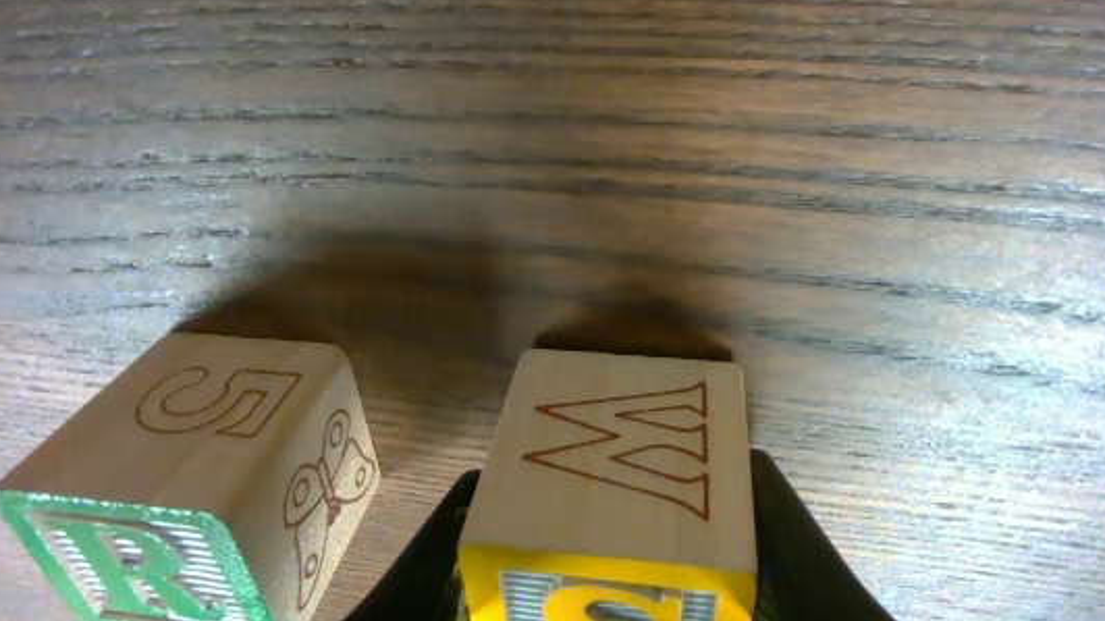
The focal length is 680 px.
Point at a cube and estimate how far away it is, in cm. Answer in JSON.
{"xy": [185, 503], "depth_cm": 7.4}
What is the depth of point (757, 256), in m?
0.082
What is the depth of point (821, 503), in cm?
10.2
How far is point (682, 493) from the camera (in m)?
0.072
